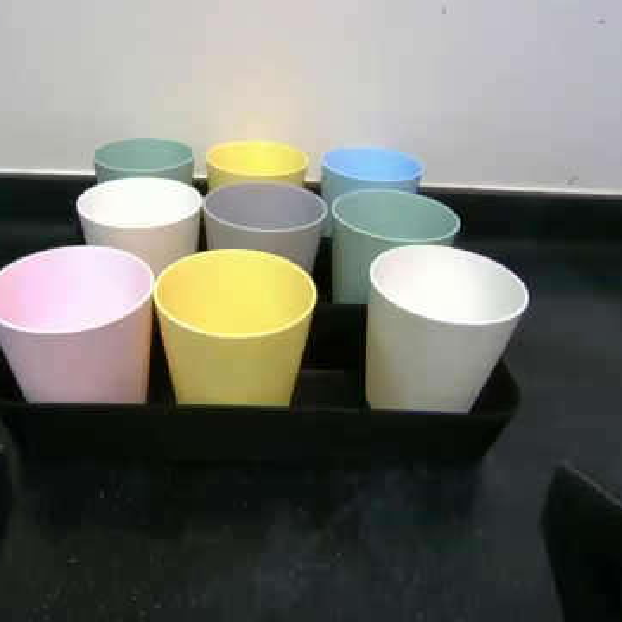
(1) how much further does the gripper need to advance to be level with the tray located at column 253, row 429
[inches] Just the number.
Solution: 5.5
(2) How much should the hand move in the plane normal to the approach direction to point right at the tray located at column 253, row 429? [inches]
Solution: 0.3 to the left / 3.6 down
